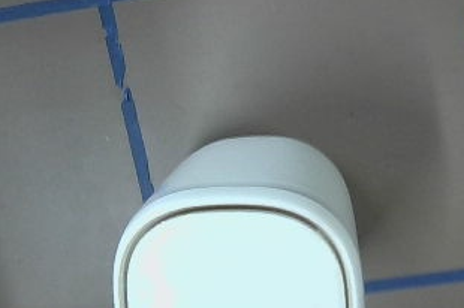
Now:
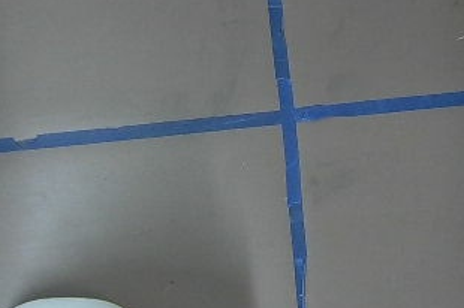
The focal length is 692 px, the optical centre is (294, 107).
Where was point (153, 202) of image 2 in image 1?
[329, 34]
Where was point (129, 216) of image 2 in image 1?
[305, 50]
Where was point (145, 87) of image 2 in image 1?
out of view
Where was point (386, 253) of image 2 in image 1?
out of view
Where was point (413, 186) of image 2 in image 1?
out of view
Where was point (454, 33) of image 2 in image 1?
out of view
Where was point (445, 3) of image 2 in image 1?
out of view
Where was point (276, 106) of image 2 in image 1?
out of view
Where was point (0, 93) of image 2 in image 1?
out of view
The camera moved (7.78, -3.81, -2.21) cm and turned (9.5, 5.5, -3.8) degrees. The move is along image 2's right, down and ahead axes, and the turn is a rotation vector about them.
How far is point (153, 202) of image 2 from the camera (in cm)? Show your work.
Same point in image 1: (329, 34)
Lens distortion: small
With the camera's turn undone = (329, 34) rotated by (-9.5, -5.5, 3.8) degrees = (263, 149)
Parallax in x = 263 - 153 = 110 px
Pixels from centre = 263 - 294 = -31 px
Depth = (focal length * move right - pixels from centre * move ahead) / parallax = (692 * 7.78 - (-31) * (-2.21)) / 110 = (5383.76 - 68.51) / 110 = 5315.25 / 110 = 48.3 cm
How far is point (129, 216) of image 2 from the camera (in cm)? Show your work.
Same point in image 1: (305, 50)
Lens distortion: small
With the camera's turn undone = (305, 50) rotated by (-9.5, -5.5, 3.8) degrees = (238, 164)
Parallax in x = 238 - 129 = 109 px
Pixels from centre = 238 - 294 = -56 px
Depth = (focal length * move right - pixels from centre * move ahead) / parallax = (692 * 7.78 - (-56) * (-2.21)) / 109 = (5383.76 - 123.76) / 109 = 5260 / 109 = 48.3 cm
